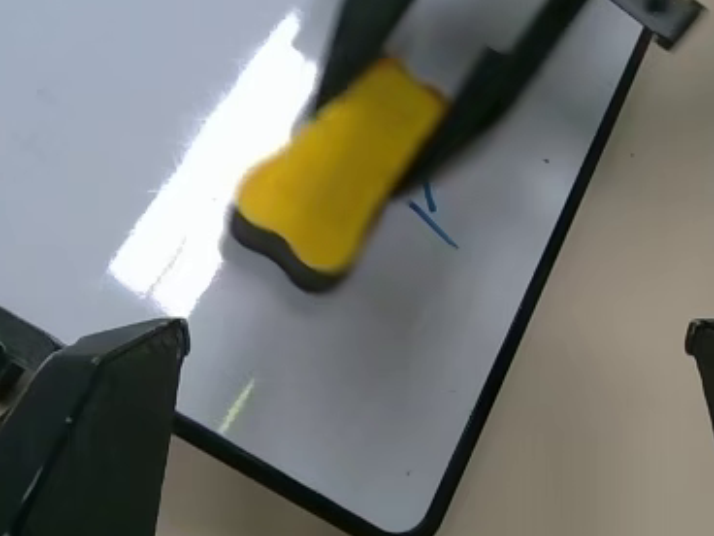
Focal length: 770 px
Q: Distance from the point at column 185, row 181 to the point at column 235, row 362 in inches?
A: roughly 2.0 inches
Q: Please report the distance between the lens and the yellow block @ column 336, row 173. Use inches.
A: roughly 7.9 inches
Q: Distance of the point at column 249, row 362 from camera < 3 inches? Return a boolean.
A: false
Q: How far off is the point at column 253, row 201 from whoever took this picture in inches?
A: roughly 7.7 inches
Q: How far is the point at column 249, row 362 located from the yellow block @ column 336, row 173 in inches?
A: roughly 2.1 inches
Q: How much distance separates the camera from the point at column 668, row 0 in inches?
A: roughly 7.1 inches
